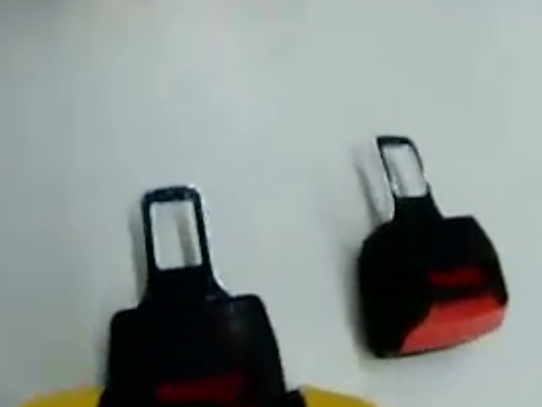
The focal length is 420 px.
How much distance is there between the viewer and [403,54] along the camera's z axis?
0.748 feet

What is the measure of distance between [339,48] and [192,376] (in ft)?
0.59

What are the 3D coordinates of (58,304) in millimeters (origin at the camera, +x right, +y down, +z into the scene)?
(-73, 36, 131)

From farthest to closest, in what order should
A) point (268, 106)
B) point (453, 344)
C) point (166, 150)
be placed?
point (268, 106)
point (166, 150)
point (453, 344)

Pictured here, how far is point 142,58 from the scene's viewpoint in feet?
0.62

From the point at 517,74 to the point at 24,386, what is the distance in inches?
12.90

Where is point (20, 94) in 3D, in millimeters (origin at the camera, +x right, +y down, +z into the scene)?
(-115, -52, 168)

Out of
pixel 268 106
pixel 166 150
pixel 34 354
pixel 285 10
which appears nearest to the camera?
pixel 34 354

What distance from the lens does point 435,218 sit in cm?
15.2

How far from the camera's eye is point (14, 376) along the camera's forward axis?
0.12 metres

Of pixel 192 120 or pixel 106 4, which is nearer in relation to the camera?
pixel 192 120

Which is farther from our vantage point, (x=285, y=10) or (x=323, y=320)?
(x=285, y=10)

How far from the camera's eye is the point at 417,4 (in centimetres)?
26.1

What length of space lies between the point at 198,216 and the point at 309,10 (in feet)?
0.50

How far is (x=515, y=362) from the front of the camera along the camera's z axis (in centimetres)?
15.6

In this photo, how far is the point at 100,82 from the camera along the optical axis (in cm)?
17.9

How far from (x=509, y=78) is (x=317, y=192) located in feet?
0.59

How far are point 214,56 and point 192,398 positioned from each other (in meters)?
0.16

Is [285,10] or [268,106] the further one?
[285,10]

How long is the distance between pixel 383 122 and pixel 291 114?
47 mm

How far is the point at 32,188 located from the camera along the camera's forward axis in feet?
0.49

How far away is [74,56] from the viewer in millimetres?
184

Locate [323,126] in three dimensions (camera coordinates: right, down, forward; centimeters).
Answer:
(2.5, -3.4, 18.9)
